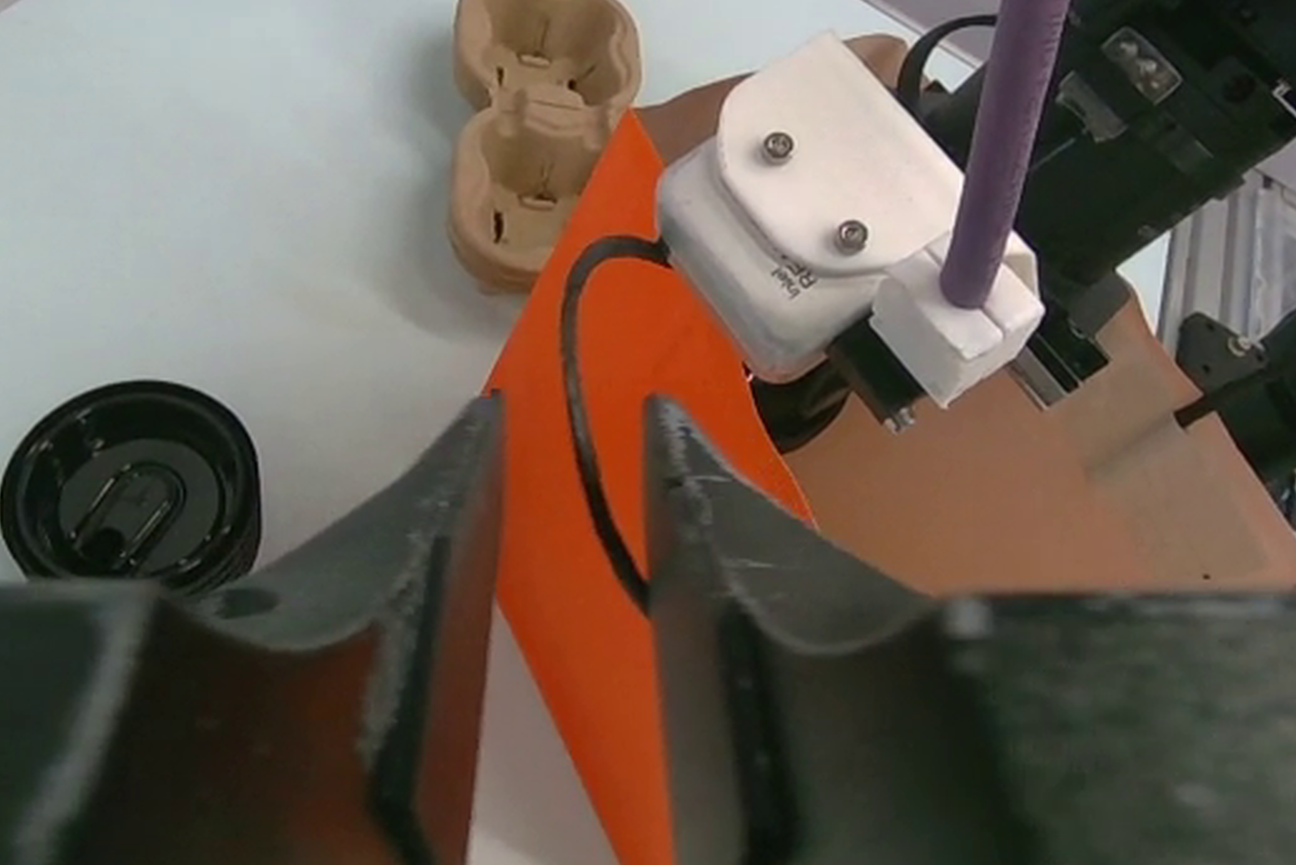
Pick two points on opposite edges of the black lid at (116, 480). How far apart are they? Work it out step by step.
Physical span: about 9.0 cm
Opposite edges: (8, 468), (259, 497)
Span in the image = sqrt((259 - 8)^2 + (497 - 468)^2) = 253 px
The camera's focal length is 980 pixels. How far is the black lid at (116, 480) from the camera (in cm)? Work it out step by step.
Distance = focal length * physical span / span in the image = 980 * 9.0 / 253 = 34.9 cm
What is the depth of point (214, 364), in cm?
46.5
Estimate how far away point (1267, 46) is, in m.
0.187
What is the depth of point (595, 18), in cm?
58.8
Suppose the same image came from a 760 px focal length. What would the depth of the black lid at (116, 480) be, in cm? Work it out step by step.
Distance = focal length * physical span / span in the image = 760 * 9.0 / 253 = 27.0 cm
